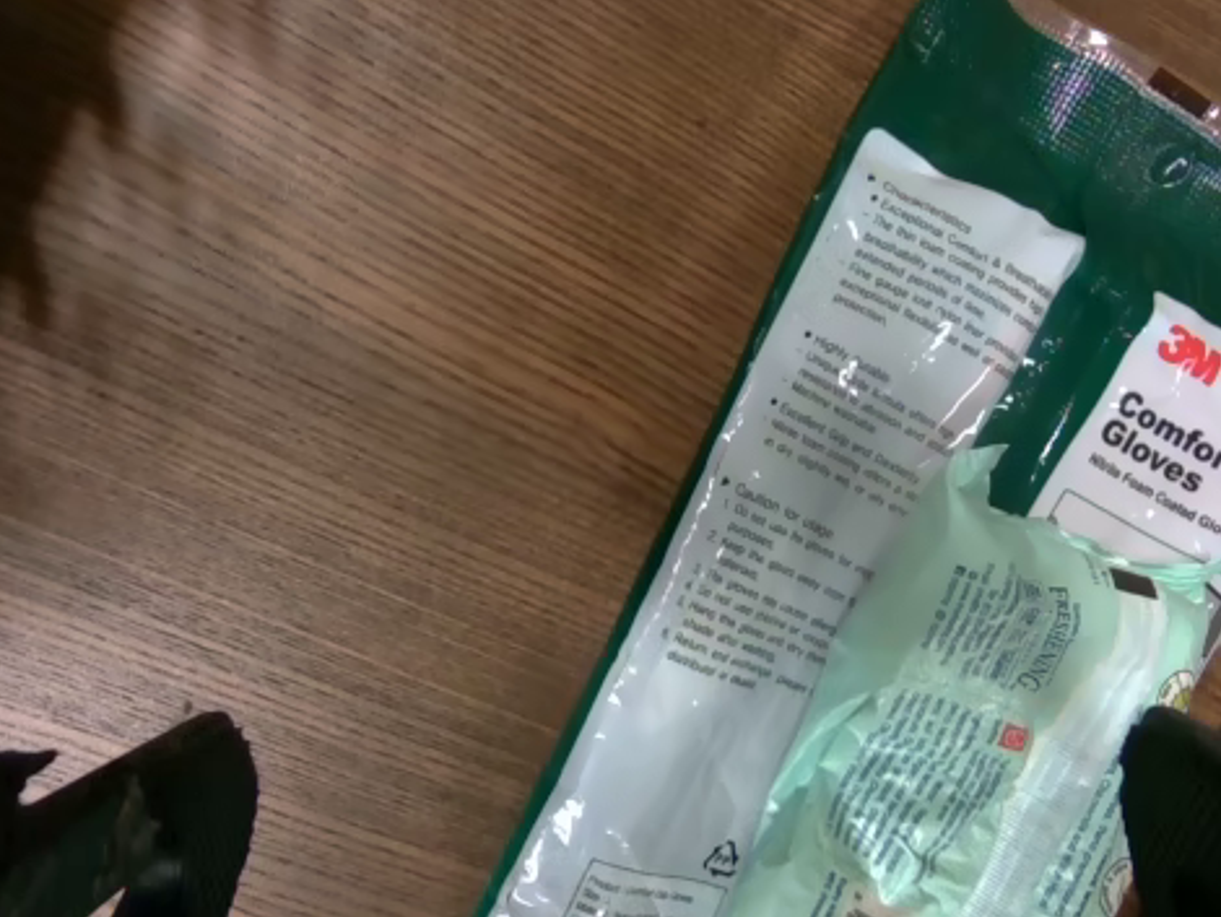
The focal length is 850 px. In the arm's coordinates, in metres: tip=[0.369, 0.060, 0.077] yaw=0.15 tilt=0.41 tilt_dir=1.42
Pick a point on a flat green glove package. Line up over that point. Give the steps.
Flat green glove package: pixel (902, 513)
Spot straight below the gripper: (638, 591)
Error right in the picture ≈ 0.056 m
Error up in the picture ≈ 0.017 m
Picture right, in the arm's axes = (cos(yaw), sin(yaw)) = (cos(0.15), sin(0.15)) = (0.989, 0.149)
Picture up, in the arm's axes = (-sin(yaw), cos(yaw)) = (-0.149, 0.989)
Move = error right × picture right + error up × picture up = 0.056 × (0.989, 0.149) + 0.017 × (-0.149, 0.989) = (0.053, 0.025) m
Goal = tip + move = (0.369, 0.060) + (0.053, 0.025) = (0.422, 0.085) m
Distance to move = √(0.053² + 0.025²) = 0.059 m
Lined up before moving (within 0.02 m)? 0.059 ≥ 0.02, so no
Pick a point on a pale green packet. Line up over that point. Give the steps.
Pale green packet: pixel (978, 671)
Spot straight below the gripper: (638, 591)
Error right in the picture ≈ 0.059 m
Error up in the picture ≈ -0.007 m
Picture right, in the arm's axes = (cos(yaw), sin(yaw)) = (cos(0.15), sin(0.15)) = (0.989, 0.149)
Picture up, in the arm's axes = (-sin(yaw), cos(yaw)) = (-0.149, 0.989)
Move = error right × picture right + error up × picture up = 0.059 × (0.989, 0.149) + (-0.007) × (-0.149, 0.989) = (0.059, 0.002) m
Goal = tip + move = (0.369, 0.060) + (0.059, 0.002) = (0.428, 0.062) m
Distance to move = √(0.059² + 0.002²) = 0.059 m
Lined up before moving (within 0.02 m)? 0.059 ≥ 0.02, so no
